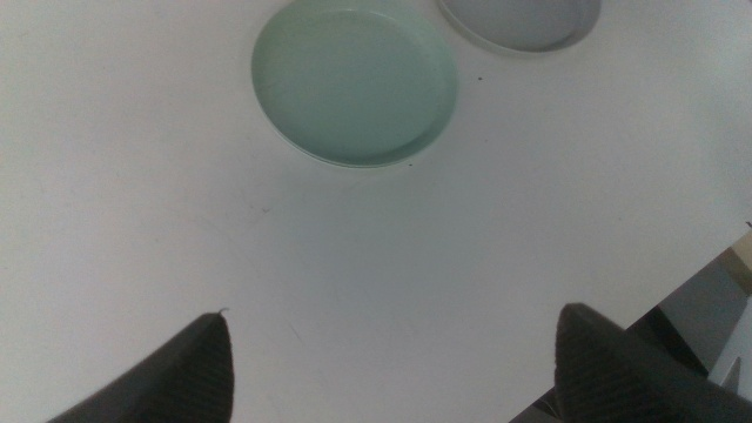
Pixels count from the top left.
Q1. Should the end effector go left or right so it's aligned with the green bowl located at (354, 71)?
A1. left

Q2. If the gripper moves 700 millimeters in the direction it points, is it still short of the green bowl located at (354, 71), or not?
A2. no

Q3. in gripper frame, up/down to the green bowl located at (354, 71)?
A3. up by 10 millimeters

